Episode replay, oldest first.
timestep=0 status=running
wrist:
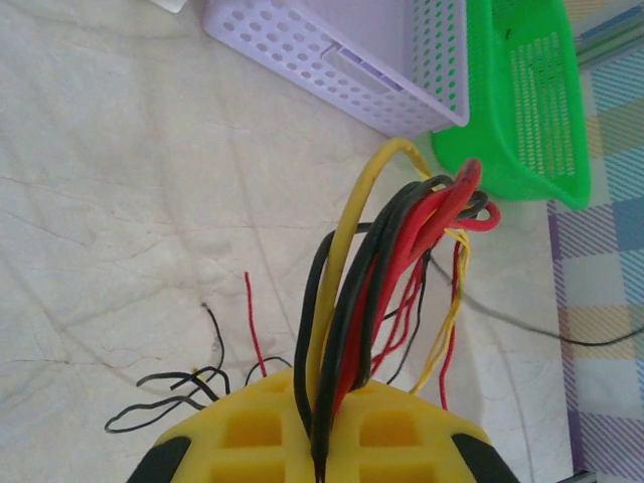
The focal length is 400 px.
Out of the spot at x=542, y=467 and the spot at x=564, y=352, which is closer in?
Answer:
the spot at x=542, y=467
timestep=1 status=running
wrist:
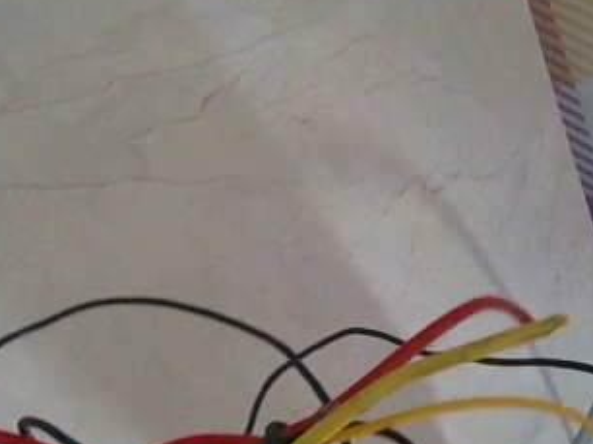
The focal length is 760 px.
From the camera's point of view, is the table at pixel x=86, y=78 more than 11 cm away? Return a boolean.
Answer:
true
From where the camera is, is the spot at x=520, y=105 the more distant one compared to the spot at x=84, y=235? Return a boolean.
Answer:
true
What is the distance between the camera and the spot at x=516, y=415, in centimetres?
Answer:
37.6 cm
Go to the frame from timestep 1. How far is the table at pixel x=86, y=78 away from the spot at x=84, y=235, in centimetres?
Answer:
4.4 cm
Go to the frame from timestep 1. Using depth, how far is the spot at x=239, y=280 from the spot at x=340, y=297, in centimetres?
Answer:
5.2 cm
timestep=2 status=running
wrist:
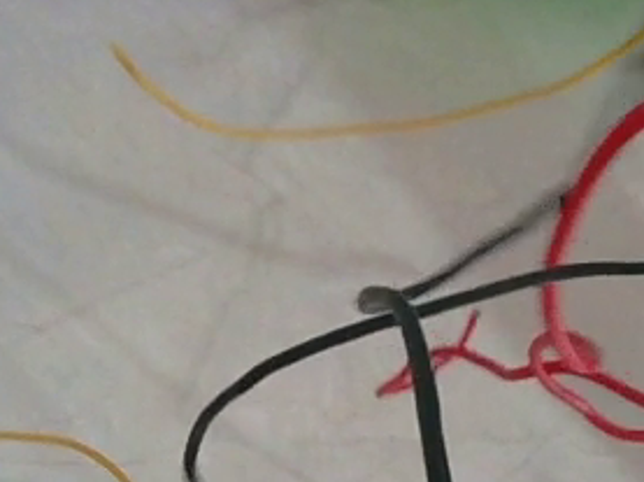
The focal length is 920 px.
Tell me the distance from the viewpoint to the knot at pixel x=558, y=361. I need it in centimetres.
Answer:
36.6 cm
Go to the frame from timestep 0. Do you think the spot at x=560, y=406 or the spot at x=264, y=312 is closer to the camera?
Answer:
the spot at x=264, y=312
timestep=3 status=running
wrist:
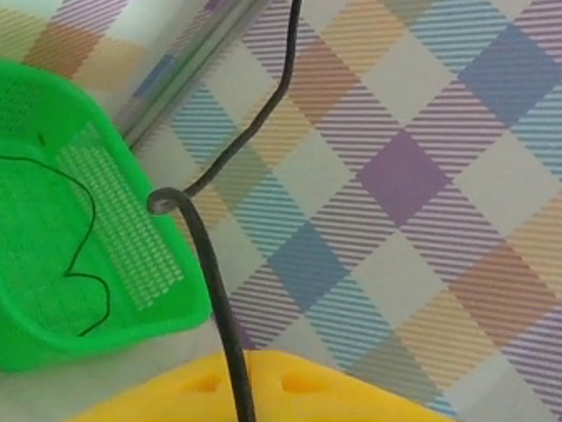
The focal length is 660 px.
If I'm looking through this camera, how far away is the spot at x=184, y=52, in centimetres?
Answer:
93.3 cm
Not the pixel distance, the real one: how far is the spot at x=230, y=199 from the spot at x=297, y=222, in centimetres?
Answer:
11.2 cm
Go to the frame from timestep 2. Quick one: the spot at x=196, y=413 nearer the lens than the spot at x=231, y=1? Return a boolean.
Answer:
true
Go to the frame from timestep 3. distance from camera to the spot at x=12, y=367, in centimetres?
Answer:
57.4 cm
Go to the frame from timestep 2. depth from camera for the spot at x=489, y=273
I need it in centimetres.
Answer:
37.1 cm
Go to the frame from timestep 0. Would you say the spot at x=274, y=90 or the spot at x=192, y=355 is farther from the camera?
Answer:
the spot at x=274, y=90
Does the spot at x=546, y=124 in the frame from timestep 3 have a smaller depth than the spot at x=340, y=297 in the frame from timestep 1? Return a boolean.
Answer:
false
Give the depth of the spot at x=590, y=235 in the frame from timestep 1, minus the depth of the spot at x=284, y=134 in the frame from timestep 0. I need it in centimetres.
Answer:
15.5 cm
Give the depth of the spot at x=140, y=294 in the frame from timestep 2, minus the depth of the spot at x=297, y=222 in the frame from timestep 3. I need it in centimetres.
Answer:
-58.5 cm
